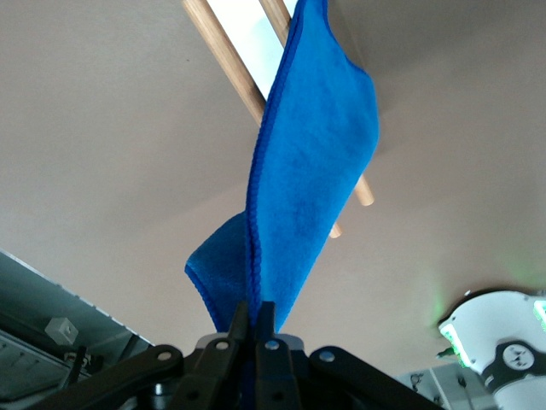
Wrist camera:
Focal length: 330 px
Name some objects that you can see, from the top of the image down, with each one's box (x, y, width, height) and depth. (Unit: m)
- wooden rod: [183, 0, 82, 125], 0.208 m
- wooden rod: [259, 0, 32, 47], 0.230 m
- wooden rod: [354, 174, 21, 33], 0.333 m
- wooden rod: [329, 222, 13, 16], 0.333 m

